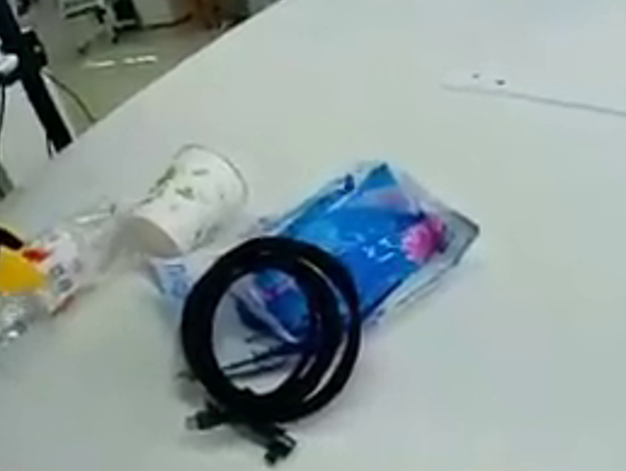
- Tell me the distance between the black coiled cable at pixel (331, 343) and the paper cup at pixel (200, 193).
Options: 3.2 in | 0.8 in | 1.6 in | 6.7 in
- 6.7 in
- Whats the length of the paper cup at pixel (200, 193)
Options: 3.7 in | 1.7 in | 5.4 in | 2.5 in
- 3.7 in
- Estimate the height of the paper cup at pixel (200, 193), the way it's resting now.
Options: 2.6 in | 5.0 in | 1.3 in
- 2.6 in
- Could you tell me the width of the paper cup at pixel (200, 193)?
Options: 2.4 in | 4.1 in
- 2.4 in
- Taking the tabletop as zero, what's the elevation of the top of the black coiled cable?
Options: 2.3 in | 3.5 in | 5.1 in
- 2.3 in
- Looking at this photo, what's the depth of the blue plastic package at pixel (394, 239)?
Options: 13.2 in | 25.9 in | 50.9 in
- 13.2 in
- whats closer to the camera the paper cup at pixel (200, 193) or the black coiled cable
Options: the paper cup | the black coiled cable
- the black coiled cable
